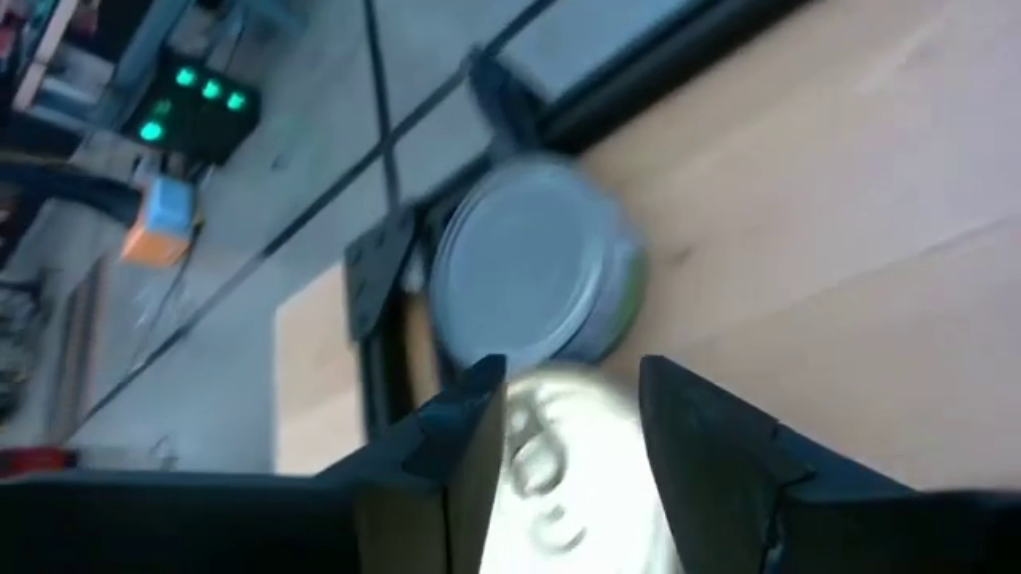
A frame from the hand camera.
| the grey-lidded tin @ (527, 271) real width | 9.4 cm |
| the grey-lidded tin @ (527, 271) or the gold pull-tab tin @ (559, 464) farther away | the grey-lidded tin |
